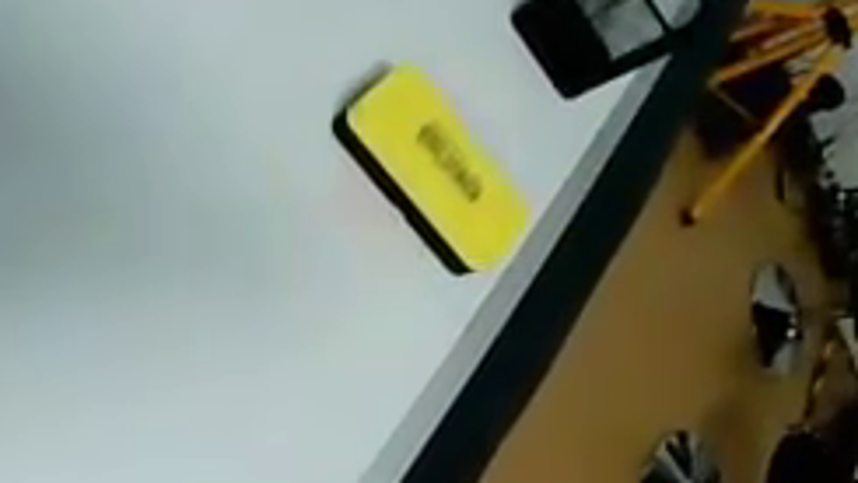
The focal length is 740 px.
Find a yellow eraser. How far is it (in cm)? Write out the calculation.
Location: (400, 131)
Edges: (369, 89), (503, 256)
Span in the image = sqrt((503 - 369)^2 + (256 - 89)^2) = 214 px
Actual span: about 11.0 cm
Depth = focal length * actual span / span in the image = 740 * 11.0 / 214 = 38.0 cm
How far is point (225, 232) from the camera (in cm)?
31.9
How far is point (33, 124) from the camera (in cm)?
27.2
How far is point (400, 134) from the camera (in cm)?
36.1
